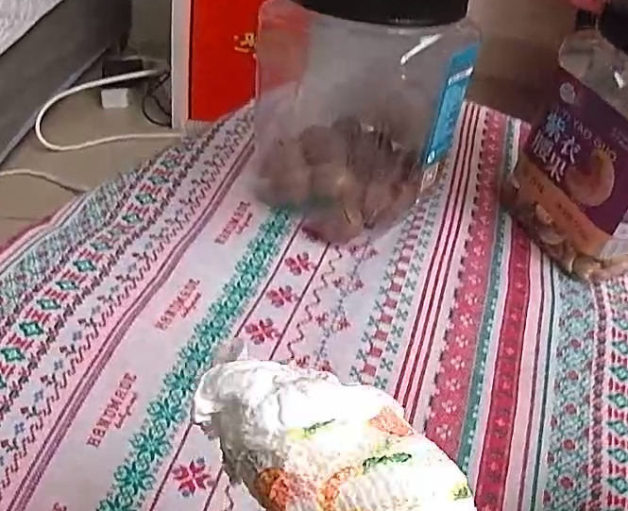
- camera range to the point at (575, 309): 12.6 in.
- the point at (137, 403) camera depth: 10.0 in.
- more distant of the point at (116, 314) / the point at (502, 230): The point at (502, 230).
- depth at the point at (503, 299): 12.6 in.
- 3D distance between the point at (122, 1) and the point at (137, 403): 38.8 in.
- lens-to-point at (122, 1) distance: 39.6 in.
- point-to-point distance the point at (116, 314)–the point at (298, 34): 6.6 in.
